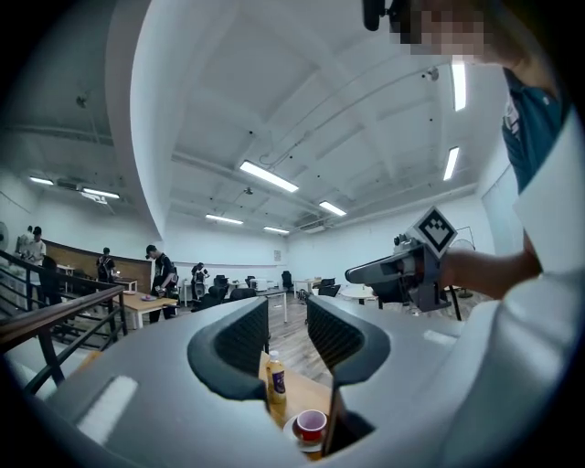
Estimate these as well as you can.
### what depth is the spot at 393,206 at
Its depth is about 3.93 meters.

### Distance of the spot at 396,233 from the lens?
Maybe 4.04 meters.

### How far is the spot at 277,204 from me, looking through this camera?
Its depth is about 4.90 meters.

